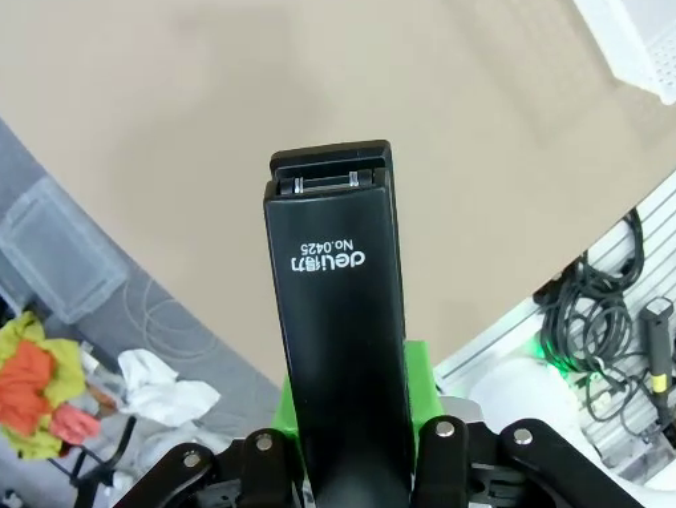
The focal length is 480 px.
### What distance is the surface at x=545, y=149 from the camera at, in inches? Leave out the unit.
15

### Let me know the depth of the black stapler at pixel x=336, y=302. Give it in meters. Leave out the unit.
0.10

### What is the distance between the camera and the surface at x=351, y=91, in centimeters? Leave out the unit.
35

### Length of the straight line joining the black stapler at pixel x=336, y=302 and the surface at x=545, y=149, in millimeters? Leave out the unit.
346

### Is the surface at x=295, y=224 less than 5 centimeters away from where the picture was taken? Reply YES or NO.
NO

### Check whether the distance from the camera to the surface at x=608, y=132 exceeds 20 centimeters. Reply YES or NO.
YES

